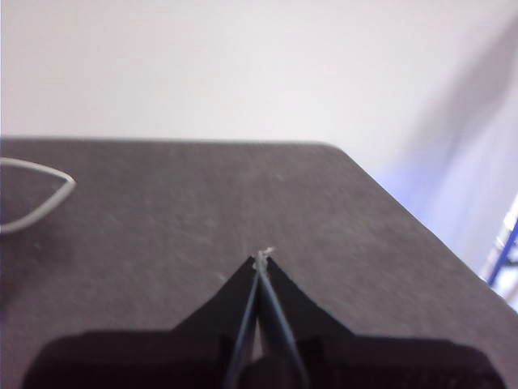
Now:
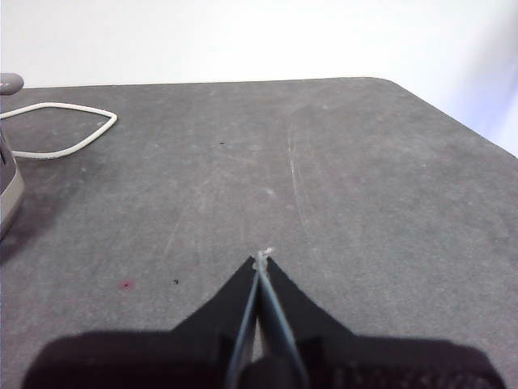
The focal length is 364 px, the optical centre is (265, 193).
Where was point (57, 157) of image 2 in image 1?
[11, 232]
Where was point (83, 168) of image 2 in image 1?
[37, 245]
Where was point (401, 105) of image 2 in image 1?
[347, 178]
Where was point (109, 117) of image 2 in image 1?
[65, 180]
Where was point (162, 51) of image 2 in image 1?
[124, 109]
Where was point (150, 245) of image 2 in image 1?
hidden
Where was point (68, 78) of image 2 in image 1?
[23, 128]
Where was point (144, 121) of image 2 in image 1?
[101, 185]
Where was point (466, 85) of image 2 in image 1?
[405, 155]
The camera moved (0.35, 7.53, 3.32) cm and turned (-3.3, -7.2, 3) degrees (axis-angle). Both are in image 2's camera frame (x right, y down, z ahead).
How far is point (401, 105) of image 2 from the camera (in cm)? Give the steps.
Match in image 1: (347, 178)
Lens distortion: small
Without the rotation = (347, 178) rotated by (3.3, 7.2, -3) degrees = (396, 150)
Shift in y = 150 - 105 = 45 px
Pixels from centre = 150 - 193 = -43 px
Depth = (focal length * move down - pixels from centre * move ahead) / shift = (364 * 7.53 - (-43) * 3.32) / 45 = (2740.92 - (-142.76)) / 45 = 2883.68 / 45 = 64.1 cm
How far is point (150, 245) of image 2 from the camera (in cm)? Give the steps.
Match in image 1: hidden, so can't triangulate
Depth ≈ 31.7 cm
